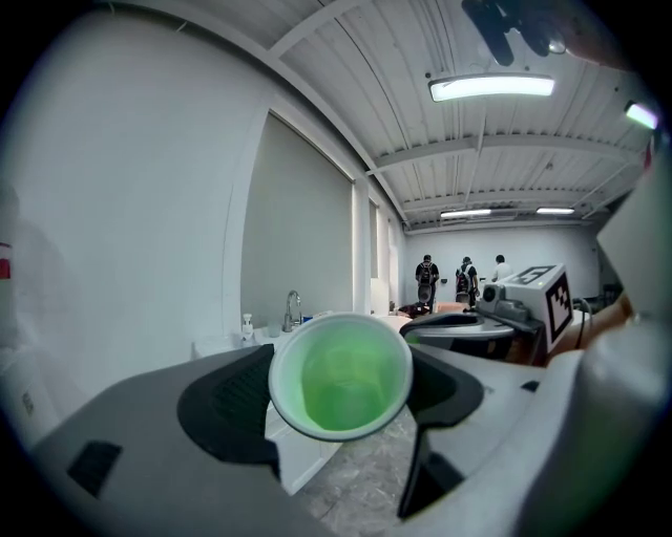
[request] Check whether the distance from the camera to the point at (x=384, y=172) is below 6 m. Answer in JSON.
[reply] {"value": true}
[request] Check whether the distance from the camera to the point at (x=249, y=174) is below 0.5 m. Answer in JSON.
[reply] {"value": false}
[request] Check whether the distance from the camera to the point at (x=215, y=269) is below 0.4 m. Answer in JSON.
[reply] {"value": false}
[request] Check whether the distance from the camera to the point at (x=211, y=334) is below 0.4 m. Answer in JSON.
[reply] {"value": false}
[request] Check whether the distance from the camera to the point at (x=376, y=156) is below 1 m. Answer in JSON.
[reply] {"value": false}
[request] Check whether the distance from the camera to the point at (x=317, y=141) is below 1 m. Answer in JSON.
[reply] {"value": false}
[request] distance from the point at (x=215, y=269) to the point at (x=211, y=334), in m? Answer in JSON.
[reply] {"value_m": 0.30}
[request] Say how far the point at (x=317, y=141) is from the point at (x=384, y=172). Answer in m. Answer in JSON.
[reply] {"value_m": 1.46}
